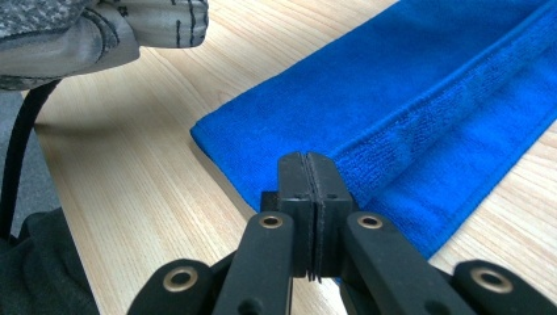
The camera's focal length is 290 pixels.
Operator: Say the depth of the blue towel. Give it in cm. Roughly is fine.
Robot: 16 centimetres
